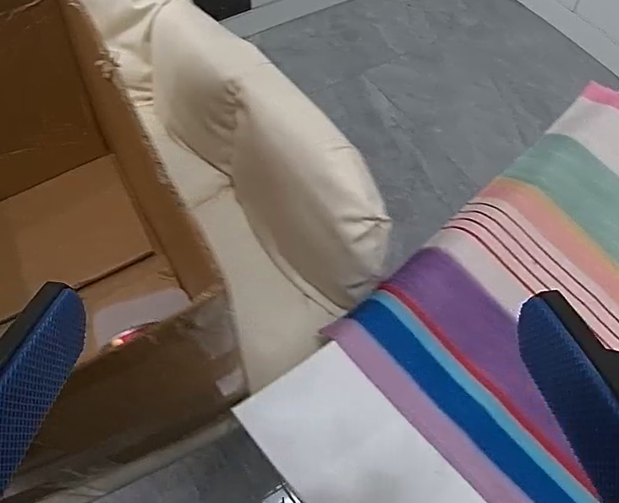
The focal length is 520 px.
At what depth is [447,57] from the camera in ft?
3.90

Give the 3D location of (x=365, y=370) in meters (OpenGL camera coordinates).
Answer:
(0.039, -0.084, -0.357)

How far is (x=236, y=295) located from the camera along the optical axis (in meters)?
0.44

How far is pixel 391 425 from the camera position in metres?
0.34

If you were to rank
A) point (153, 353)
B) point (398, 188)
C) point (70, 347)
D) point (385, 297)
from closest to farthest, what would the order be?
point (70, 347) → point (153, 353) → point (385, 297) → point (398, 188)

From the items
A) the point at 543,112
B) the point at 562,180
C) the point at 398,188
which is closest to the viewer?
the point at 562,180

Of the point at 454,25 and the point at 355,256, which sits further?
the point at 454,25

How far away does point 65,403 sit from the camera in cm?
20.4

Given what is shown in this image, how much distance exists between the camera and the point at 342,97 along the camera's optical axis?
3.681ft

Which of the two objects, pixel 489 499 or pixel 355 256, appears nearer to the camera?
pixel 489 499

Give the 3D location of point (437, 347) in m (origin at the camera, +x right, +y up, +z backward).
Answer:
(0.091, -0.071, -0.364)

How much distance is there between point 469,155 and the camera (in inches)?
41.05

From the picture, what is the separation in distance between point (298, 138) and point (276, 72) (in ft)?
0.22

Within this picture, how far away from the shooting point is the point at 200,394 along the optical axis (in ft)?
0.96

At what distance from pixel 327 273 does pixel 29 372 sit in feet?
1.07

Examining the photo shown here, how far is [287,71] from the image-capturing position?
1164 millimetres

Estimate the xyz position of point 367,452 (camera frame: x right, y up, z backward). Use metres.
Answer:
(0.038, -0.136, -0.330)

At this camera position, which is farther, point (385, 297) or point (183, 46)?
point (183, 46)

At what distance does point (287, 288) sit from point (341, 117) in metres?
0.73

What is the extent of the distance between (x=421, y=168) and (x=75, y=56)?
2.513 ft

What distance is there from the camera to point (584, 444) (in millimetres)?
83

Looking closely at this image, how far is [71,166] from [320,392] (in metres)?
0.33

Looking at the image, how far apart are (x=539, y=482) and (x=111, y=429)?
0.28 m
